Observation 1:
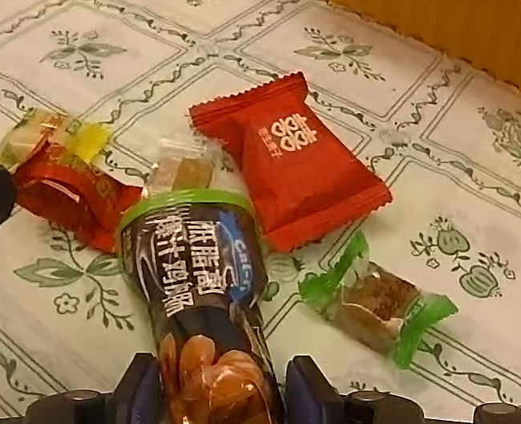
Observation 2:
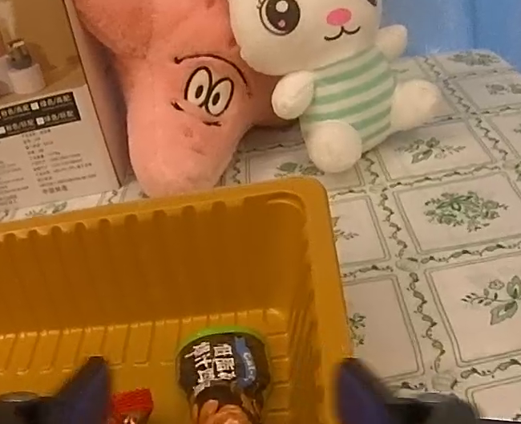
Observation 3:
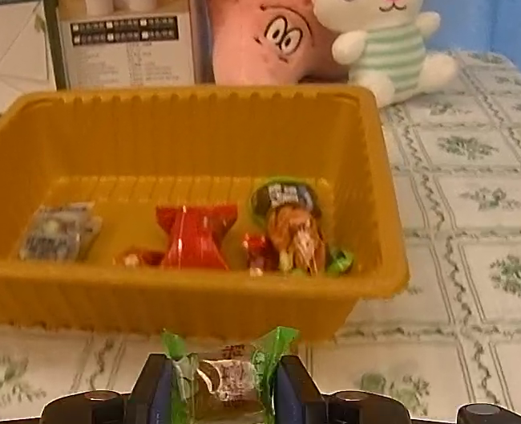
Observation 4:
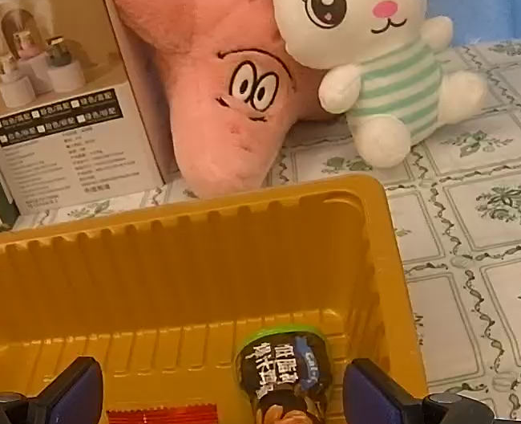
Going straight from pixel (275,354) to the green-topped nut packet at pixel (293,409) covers 4.3 centimetres.
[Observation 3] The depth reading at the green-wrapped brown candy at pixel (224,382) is 13.0 centimetres.
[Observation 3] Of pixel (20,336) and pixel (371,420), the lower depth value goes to pixel (371,420).
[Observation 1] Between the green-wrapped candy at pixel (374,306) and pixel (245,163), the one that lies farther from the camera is pixel (245,163).
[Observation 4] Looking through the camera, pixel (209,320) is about 32.9 centimetres away.
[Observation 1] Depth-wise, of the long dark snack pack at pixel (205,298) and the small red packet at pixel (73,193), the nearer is the long dark snack pack.
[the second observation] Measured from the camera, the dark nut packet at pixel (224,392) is 24.9 centimetres away.
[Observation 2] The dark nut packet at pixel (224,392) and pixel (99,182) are 27.8 centimetres apart.
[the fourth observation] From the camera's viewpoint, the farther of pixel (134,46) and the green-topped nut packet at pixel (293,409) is pixel (134,46).
